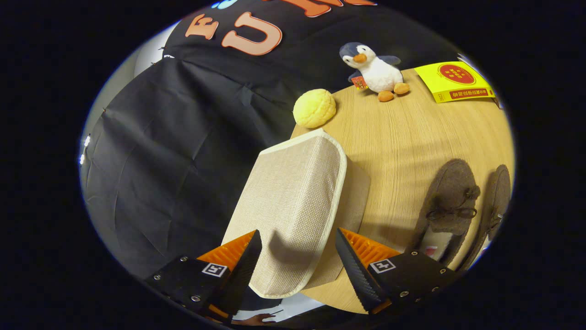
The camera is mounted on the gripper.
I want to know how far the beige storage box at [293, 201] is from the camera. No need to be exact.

6 in, roughly.

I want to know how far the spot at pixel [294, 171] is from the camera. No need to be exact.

7 in, roughly.

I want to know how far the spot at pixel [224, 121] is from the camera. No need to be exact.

29 in, roughly.

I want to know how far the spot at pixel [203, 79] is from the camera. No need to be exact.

25 in, roughly.

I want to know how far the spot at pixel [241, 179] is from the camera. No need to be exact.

31 in, roughly.

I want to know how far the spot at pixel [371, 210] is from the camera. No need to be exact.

10 in, roughly.

